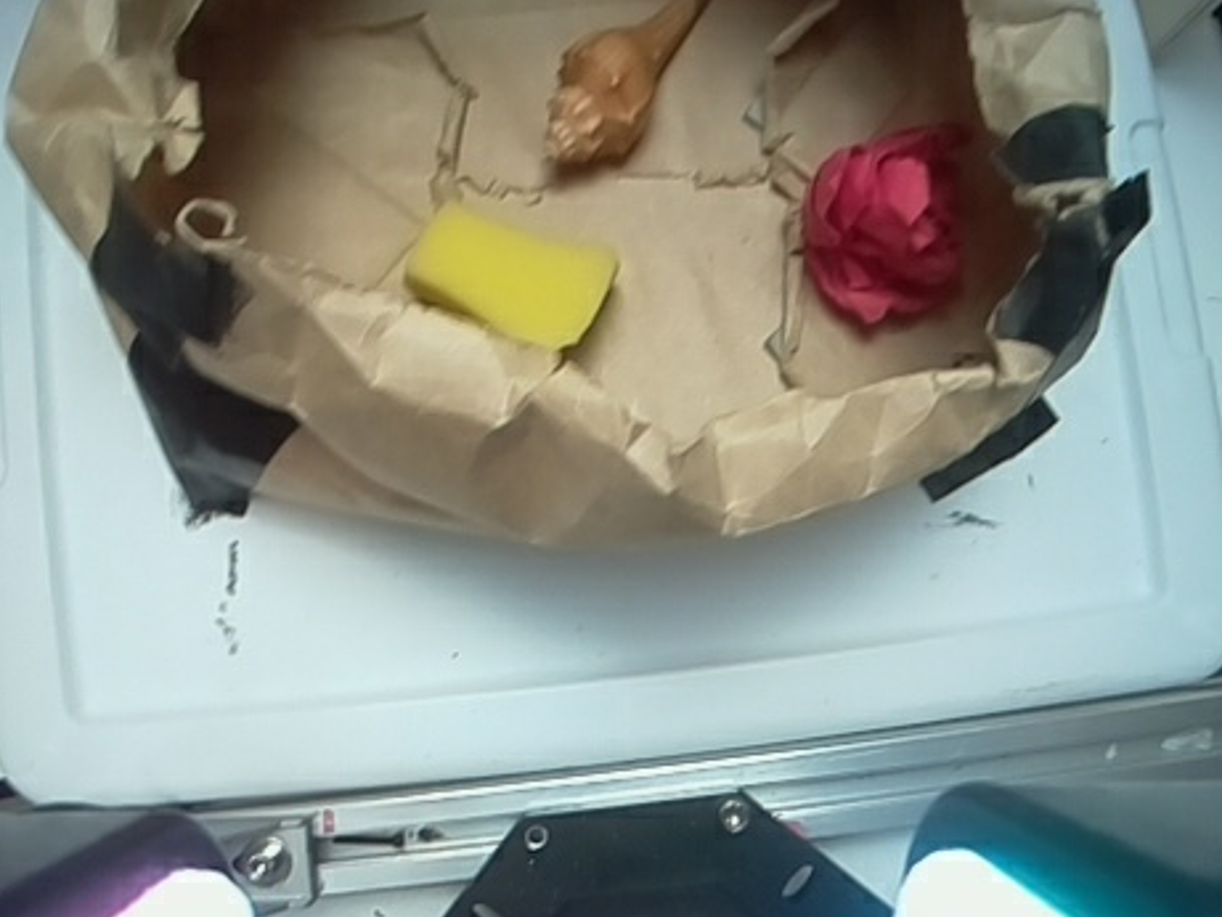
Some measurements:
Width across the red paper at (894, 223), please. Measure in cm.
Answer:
Approx. 4.7 centimetres.
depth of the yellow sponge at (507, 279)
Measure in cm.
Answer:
Approx. 25.7 centimetres.
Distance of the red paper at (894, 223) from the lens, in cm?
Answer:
Approx. 23.9 centimetres.
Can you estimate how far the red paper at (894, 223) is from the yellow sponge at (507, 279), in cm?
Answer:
Approx. 11.0 centimetres.
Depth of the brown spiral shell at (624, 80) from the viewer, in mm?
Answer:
Approx. 268 millimetres.
